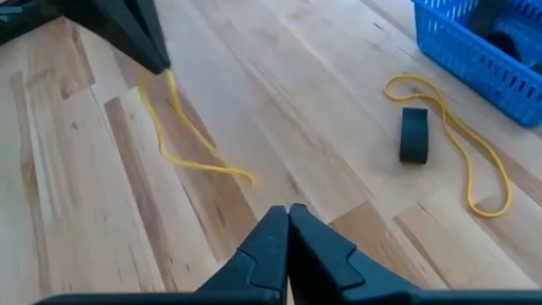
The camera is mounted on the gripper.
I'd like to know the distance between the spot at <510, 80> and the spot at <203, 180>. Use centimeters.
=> Roughly 25.3cm in a straight line.
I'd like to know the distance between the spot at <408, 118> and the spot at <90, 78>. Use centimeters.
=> Roughly 35.8cm in a straight line.
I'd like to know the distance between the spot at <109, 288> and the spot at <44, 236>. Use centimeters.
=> Roughly 9.1cm in a straight line.
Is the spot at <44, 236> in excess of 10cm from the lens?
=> yes
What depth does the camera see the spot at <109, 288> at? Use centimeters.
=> Close to 26.5cm.
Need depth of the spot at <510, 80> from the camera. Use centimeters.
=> Roughly 26.0cm.
